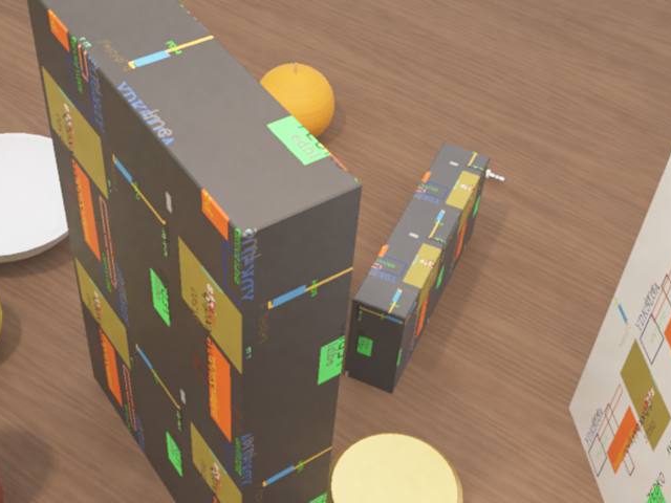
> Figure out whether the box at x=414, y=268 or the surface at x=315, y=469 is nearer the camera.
The surface at x=315, y=469.
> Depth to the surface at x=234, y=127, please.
41.3 centimetres.
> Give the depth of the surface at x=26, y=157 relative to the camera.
81.8 centimetres.
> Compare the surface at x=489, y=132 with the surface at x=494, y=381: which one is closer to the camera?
The surface at x=494, y=381.
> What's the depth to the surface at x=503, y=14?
105.0 centimetres.
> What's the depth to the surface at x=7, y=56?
94.4 centimetres.
